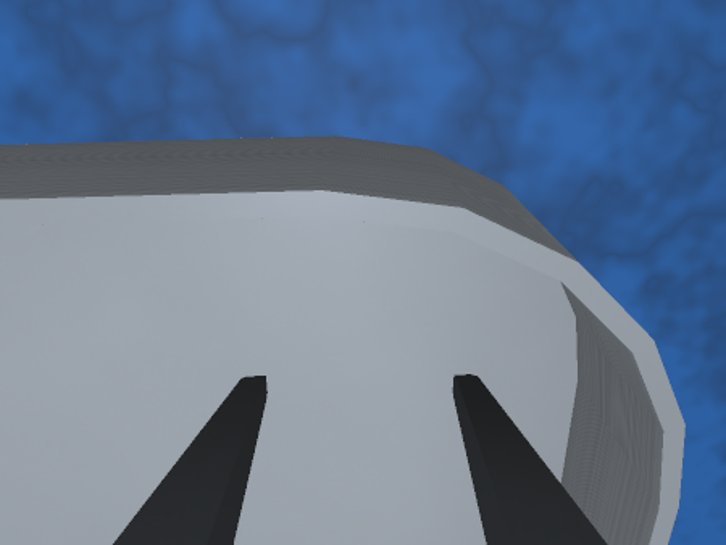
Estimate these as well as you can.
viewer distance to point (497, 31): 8 cm.
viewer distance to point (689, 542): 13 cm.
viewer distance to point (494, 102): 9 cm.
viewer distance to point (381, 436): 11 cm.
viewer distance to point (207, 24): 8 cm.
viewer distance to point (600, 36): 8 cm.
